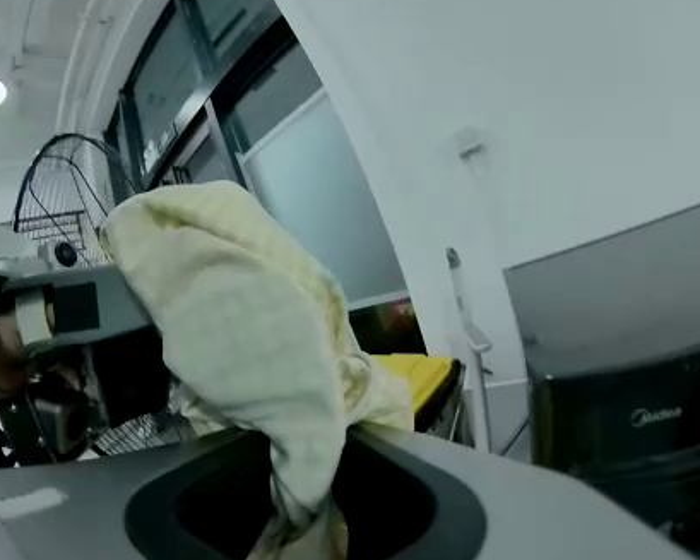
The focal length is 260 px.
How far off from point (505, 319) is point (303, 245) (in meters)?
1.171

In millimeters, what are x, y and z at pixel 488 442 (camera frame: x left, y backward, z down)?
(-285, -436, 314)

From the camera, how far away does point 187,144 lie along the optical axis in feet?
5.969

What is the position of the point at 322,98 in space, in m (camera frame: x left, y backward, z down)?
(0.125, -1.277, -1.007)

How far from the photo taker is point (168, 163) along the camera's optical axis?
196.9 centimetres

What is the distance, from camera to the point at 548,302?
0.311 m

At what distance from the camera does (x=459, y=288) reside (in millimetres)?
452

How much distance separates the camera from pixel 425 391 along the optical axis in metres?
0.762

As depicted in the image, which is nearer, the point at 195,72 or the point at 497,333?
the point at 497,333

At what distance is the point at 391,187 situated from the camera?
3.052 feet

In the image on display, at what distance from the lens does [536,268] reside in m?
0.496

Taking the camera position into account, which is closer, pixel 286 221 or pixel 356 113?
pixel 356 113

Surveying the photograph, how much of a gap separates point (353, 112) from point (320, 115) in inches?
19.72

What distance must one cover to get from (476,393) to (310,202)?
4.317ft

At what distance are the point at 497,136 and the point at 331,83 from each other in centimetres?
65.9

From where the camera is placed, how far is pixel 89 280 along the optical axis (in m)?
0.071

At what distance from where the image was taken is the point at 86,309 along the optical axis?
7.0 cm

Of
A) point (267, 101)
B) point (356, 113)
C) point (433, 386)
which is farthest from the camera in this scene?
point (267, 101)

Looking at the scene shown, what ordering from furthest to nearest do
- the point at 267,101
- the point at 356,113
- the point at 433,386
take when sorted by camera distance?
the point at 267,101
the point at 356,113
the point at 433,386

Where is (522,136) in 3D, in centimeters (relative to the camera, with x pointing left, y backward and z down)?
(-55.3, -70.5, -45.3)

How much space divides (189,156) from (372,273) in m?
1.843

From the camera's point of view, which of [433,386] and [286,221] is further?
[286,221]

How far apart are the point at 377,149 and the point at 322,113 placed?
0.627 metres
